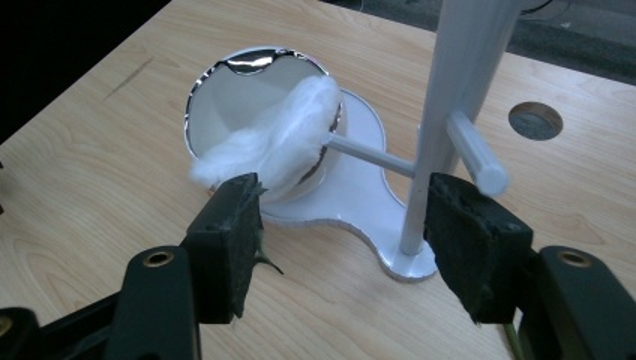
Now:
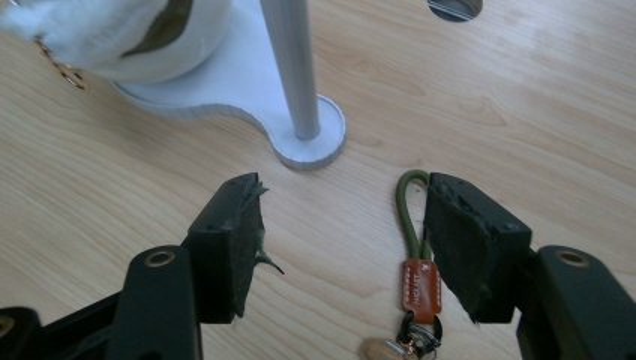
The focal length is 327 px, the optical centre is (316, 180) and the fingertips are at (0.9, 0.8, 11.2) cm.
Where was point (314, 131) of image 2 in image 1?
[418, 248]
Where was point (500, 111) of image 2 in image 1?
[596, 229]
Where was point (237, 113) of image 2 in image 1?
[345, 226]
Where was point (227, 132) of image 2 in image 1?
[335, 243]
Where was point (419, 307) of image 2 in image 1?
out of view
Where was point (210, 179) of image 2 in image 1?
[321, 286]
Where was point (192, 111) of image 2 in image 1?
[306, 224]
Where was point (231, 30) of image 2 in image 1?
[341, 160]
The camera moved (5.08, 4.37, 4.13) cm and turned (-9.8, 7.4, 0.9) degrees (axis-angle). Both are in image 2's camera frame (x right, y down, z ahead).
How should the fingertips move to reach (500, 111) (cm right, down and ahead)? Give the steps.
Match in image 1: (596, 229)
Lens distortion: small
Without the rotation = (596, 229) rotated by (9.8, -7.4, -0.9) degrees = (528, 167)
Shift in y = 167 - 111 = 56 px
Pixels from centre = 167 - 180 = -13 px
Depth = (focal length * move down - pixels from centre * move ahead) / shift = (327 * 4.37 - (-13) * 4.13) / 56 = (1428.99 - (-53.69)) / 56 = 1482.68 / 56 = 26.5 cm
Right of the camera = (x - centre x) * depth / focal length = (500 - 316) * 26.5 / 327 = 14.9 cm
Down from the camera = (y - centre y) * depth / focal length = (111 - 180) * 26.5 / 327 = -5.6 cm
Offset = (right, down, depth) - fingertips = (14.9, -5.6, 26.5) - (0.9, 0.8, 11.2) = (14.0, -6.4, 15.3) cm
Between the fingers? no
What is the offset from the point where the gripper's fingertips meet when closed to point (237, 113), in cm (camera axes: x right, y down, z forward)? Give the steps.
Match in image 1: (345, 226)
Lens distortion: small
Without the rotation = (345, 226) rotated by (9.8, -7.4, -0.9) degrees = (303, 170)
Shift in x = 303 - 237 = 66 px
Pixels from centre = 303 - 316 = -13 px
Depth = (focal length * move right - pixels from centre * move ahead) / shift = (327 * 5.08 - (-13) * 4.13) / 66 = (1661.16 - (-53.69)) / 66 = 1714.85 / 66 = 26.0 cm
Right of the camera = (x - centre x) * depth / focal length = (237 - 316) * 26.0 / 327 = -6.3 cm
Down from the camera = (y - centre y) * depth / focal length = (113 - 180) * 26.0 / 327 = -5.3 cm
Offset = (right, down, depth) - fingertips = (-6.3, -5.3, 26.0) - (0.9, 0.8, 11.2) = (-7.2, -6.1, 14.8) cm
Between the fingers? no
